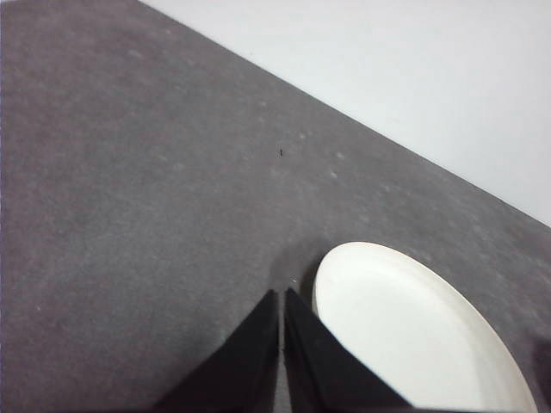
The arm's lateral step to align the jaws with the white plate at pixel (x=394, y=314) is 10 cm right.
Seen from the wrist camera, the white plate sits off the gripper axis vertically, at 14 cm down.
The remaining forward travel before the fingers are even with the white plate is 18 cm.
